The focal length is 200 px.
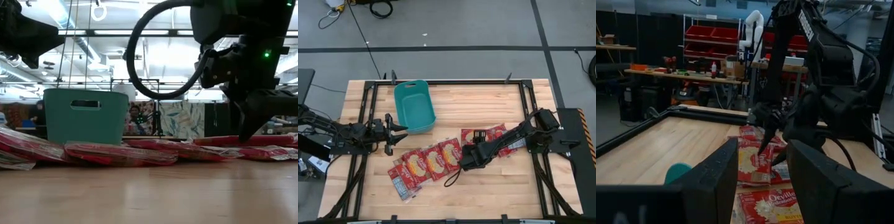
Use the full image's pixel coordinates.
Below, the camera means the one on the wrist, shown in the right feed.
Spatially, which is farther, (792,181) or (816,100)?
(816,100)

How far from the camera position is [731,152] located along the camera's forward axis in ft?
0.281

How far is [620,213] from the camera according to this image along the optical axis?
0.035 metres

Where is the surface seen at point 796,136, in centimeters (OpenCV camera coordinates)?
(9.4, 4.4, 36.2)

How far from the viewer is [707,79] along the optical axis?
2.731m

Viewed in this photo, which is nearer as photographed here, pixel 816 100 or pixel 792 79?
pixel 816 100

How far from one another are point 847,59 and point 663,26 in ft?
13.572

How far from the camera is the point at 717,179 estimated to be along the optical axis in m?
0.062

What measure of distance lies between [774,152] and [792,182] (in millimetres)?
428

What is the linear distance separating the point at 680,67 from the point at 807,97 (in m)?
3.411

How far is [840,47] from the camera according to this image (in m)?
0.374

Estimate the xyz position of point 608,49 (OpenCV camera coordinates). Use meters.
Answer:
(-2.285, -1.047, 3.376)

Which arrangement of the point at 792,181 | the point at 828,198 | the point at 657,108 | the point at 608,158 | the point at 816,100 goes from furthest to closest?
the point at 657,108 → the point at 608,158 → the point at 816,100 → the point at 792,181 → the point at 828,198

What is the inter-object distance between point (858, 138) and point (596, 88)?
13.421 ft

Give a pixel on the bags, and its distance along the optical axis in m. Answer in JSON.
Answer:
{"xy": [755, 164], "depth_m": 0.427}

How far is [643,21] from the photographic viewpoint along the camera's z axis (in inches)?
150.70

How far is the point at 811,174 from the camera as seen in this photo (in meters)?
0.074

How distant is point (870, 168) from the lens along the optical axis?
1.716 ft
